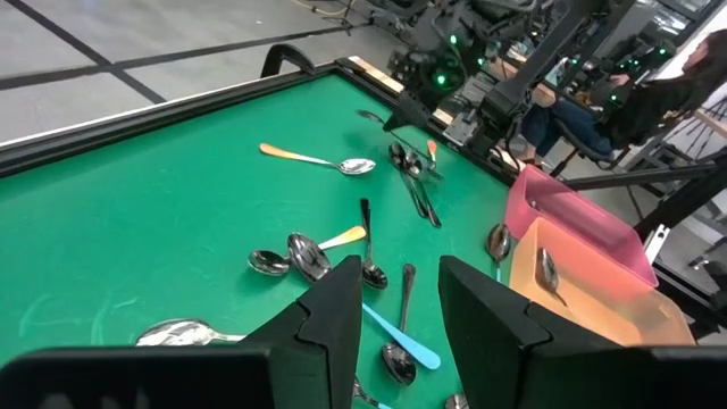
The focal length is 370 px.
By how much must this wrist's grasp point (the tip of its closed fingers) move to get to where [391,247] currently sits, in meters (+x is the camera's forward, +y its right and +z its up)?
(0.368, 0.021, -0.031)

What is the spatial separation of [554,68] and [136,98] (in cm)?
178.1

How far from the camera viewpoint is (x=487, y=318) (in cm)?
7.2

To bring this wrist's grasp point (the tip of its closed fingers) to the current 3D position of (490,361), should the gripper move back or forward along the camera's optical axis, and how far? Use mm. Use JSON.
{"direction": "back", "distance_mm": 38}

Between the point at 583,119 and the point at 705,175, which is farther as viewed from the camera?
the point at 583,119

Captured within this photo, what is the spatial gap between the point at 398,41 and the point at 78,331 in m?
4.592

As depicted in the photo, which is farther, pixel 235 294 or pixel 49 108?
pixel 49 108

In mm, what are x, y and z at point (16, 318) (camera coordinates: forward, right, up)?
(254, -244, -77)

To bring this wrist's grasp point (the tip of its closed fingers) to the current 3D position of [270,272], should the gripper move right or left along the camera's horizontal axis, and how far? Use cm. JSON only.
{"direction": "left", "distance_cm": 10.2}

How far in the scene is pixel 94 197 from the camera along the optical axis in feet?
1.138

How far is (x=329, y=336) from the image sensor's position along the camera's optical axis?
6.1cm

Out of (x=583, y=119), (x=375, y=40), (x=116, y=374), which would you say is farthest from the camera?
(x=375, y=40)

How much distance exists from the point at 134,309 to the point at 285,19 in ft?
11.659

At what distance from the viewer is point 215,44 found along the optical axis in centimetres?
242.9

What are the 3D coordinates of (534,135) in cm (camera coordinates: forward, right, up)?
(227.1, 103.6, 44.8)

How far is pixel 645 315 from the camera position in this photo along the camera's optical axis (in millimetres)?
565

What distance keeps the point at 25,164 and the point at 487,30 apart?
54.5cm

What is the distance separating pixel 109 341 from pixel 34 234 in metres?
0.118

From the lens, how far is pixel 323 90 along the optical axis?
726 mm

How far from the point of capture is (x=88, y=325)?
0.883 feet

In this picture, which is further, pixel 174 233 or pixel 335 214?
pixel 335 214

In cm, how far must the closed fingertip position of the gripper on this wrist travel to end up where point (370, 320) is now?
28.4

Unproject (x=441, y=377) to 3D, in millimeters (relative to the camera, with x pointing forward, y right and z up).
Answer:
(363, 73, -168)

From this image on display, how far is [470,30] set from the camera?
0.485 m

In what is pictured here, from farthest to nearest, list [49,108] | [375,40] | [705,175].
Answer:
[375,40] > [49,108] > [705,175]

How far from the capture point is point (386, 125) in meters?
0.657

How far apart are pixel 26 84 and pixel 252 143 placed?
1646 mm
